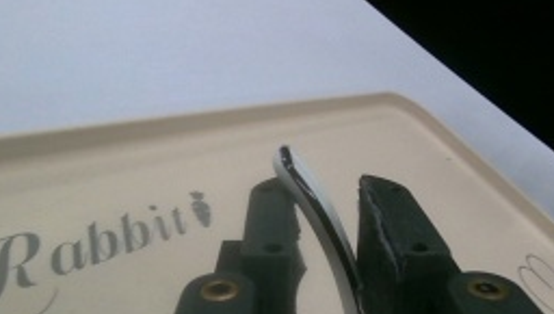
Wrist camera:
Prompt: quick q: the spot at pixel 485,53 farther from cam than the spot at pixel 256,221? Write 1 for yes and 0 for no.
Response: 1

Prompt: quick q: the spot at pixel 217,124 farther from cam than the spot at pixel 262,258? Write 1 for yes and 0 for no.
Response: 1

Prompt: quick q: the spot at pixel 102,40 farther from cam than the spot at pixel 198,204? Write 1 for yes and 0 for no.
Response: 1

